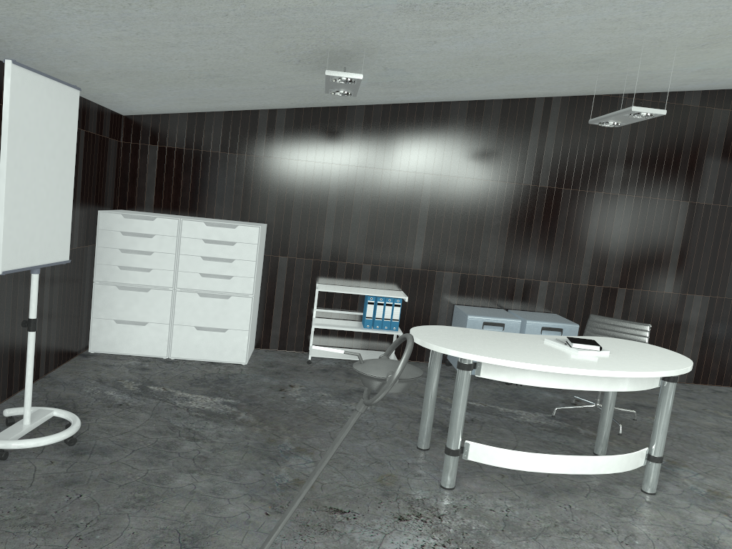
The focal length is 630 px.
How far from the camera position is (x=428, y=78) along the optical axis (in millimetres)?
4599

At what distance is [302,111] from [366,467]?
133 inches

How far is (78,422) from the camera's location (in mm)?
3436

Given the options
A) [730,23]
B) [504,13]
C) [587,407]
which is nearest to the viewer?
[504,13]

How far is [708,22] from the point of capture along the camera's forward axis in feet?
11.3

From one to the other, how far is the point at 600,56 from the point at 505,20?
130cm

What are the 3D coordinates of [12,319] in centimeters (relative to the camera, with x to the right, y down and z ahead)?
(-216, 27, 387)

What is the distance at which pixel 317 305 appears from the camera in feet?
19.2

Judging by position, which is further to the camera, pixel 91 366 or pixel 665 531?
pixel 91 366

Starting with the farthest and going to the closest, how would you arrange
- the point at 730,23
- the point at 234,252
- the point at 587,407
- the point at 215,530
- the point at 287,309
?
the point at 287,309
the point at 234,252
the point at 587,407
the point at 730,23
the point at 215,530

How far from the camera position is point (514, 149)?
582 cm

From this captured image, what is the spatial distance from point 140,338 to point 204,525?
2.79m

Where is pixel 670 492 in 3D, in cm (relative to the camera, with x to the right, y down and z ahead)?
(171, 122, 356)

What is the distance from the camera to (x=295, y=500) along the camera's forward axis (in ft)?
3.62

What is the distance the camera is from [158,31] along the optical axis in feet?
10.0

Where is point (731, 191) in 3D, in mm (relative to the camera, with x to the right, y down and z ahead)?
(3464, -789, 6005)

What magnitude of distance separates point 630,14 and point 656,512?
2.55 metres

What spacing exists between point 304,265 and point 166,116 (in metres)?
1.79

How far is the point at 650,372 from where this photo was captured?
123 inches

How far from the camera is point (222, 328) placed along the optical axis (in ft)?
17.2

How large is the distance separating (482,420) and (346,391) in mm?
1052

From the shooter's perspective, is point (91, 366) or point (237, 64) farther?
point (91, 366)

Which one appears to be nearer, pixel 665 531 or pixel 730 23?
pixel 665 531
